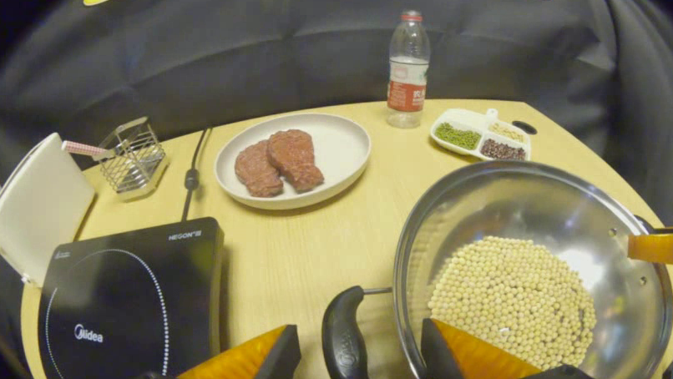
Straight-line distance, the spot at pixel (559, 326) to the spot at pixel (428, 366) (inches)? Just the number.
6.2
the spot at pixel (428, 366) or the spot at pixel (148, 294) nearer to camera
spot at pixel (428, 366)
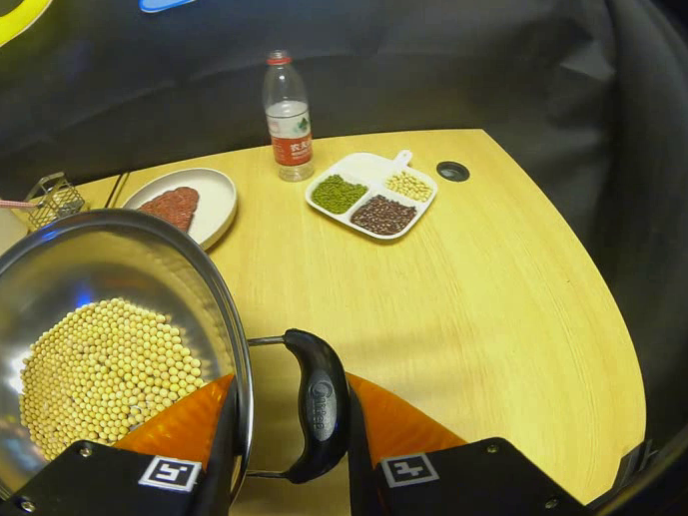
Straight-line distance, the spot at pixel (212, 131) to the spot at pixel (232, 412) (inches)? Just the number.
22.6
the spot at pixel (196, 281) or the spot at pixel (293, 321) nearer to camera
spot at pixel (196, 281)
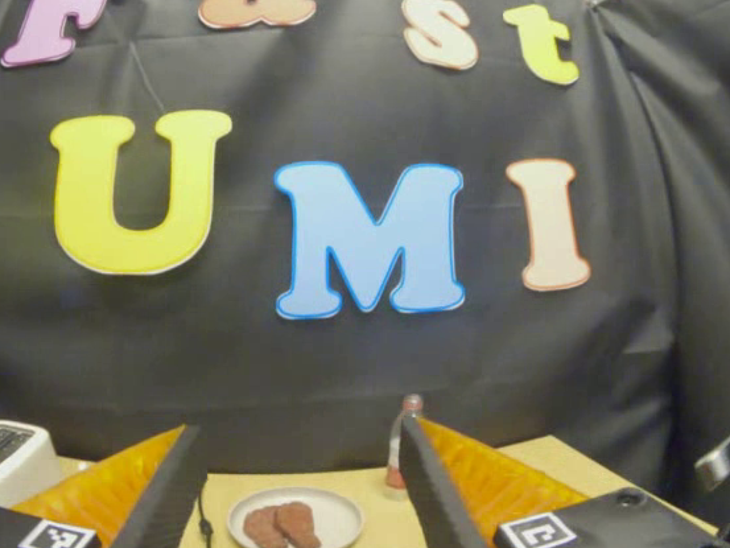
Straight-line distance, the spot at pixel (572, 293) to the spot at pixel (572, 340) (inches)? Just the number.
4.5
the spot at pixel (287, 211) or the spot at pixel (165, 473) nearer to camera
spot at pixel (165, 473)
